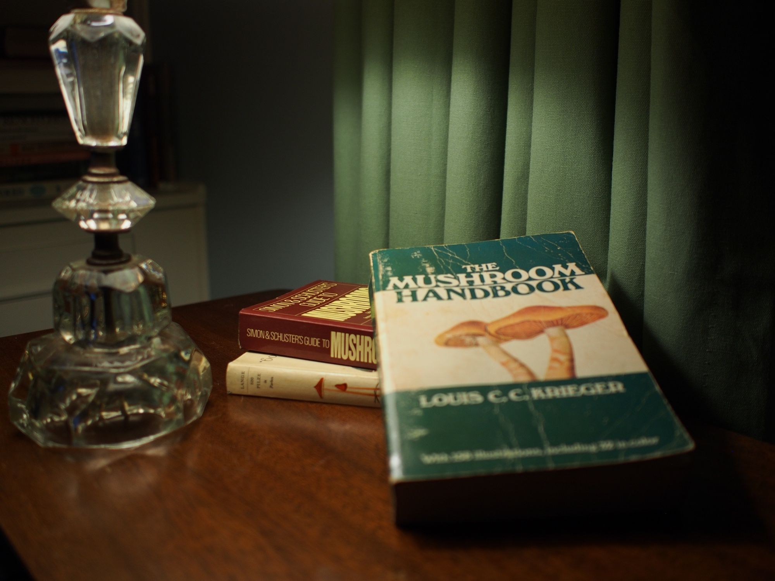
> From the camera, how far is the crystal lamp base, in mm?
618
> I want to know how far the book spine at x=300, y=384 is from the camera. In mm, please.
685
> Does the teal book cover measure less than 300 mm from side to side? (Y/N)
Y
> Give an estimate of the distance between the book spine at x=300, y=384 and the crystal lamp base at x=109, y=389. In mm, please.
126
